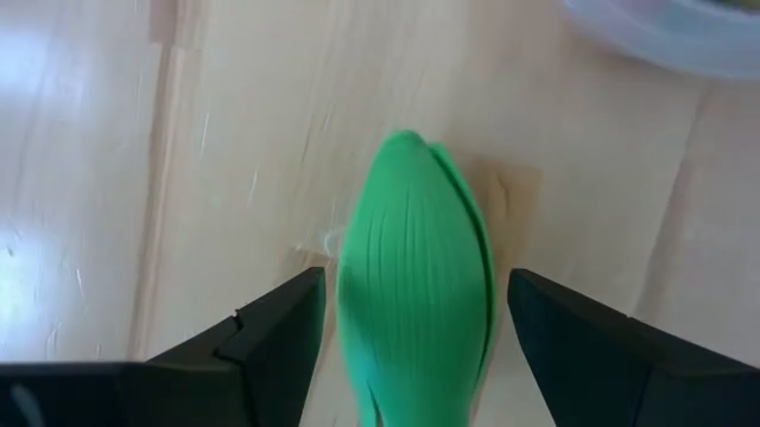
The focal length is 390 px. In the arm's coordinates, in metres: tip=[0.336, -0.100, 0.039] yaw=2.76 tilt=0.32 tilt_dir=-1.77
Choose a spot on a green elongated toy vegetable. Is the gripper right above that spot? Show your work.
Green elongated toy vegetable: at (416, 266)
Spot straight below the gripper: (418, 284)
Gap right in the image: about 0.000 m
Gap up in the image: about 0.005 m
Image right, in the arm's axes = (cos(yaw), sin(yaw)) = (cos(2.76), sin(2.76)) = (-0.928, 0.372)
Image up, in the arm's axes = (-sin(yaw), cos(yaw)) = (-0.372, -0.928)
Move = gap right * image right + gap up * image up = 0.000 * (-0.928, 0.372) + 0.005 * (-0.372, -0.928) = (-0.002, -0.005) m
New position = tip + move = (0.336, -0.100) + (-0.002, -0.005) = (0.334, -0.105) m
Length of the move = sqrt((-0.002)^2 + (-0.005)^2) = 0.005 m
Lined up (within 0.02 m)? 0.005 < 0.02, so yes
